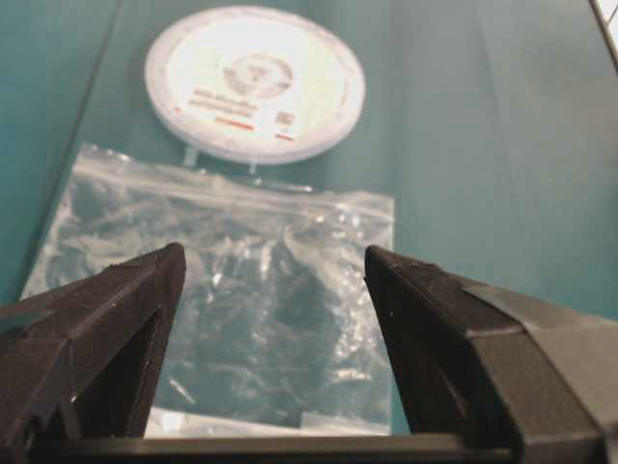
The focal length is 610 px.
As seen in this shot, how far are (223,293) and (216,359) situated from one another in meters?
0.044

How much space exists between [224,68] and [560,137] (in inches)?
11.36

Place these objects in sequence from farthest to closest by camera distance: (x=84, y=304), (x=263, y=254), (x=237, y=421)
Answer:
(x=263, y=254) → (x=237, y=421) → (x=84, y=304)

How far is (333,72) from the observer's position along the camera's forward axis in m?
0.520

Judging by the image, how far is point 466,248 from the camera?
17.12 inches

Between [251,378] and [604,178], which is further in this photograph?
[604,178]

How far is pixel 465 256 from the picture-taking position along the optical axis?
0.431 meters

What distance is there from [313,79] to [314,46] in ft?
0.139

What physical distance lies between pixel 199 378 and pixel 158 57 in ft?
0.897

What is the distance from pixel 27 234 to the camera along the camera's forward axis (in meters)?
0.397

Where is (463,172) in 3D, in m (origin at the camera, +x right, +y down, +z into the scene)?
(0.130, -0.043, 0.480)

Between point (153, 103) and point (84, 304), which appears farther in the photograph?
point (153, 103)

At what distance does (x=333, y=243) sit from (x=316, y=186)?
53 mm

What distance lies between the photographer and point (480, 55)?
576 millimetres

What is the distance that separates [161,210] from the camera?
16.48 inches

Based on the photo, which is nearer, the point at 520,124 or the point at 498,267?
the point at 498,267

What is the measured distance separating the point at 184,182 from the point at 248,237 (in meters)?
0.066

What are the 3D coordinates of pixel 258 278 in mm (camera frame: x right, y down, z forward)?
(-25, 32, 393)

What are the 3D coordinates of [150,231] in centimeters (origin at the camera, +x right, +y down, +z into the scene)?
(-9.8, 0.2, 40.7)

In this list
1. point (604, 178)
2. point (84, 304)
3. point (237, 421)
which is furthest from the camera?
point (604, 178)

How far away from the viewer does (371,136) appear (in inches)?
19.32

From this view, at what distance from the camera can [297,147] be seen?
1.521 ft

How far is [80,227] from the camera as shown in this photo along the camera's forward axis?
15.86 inches
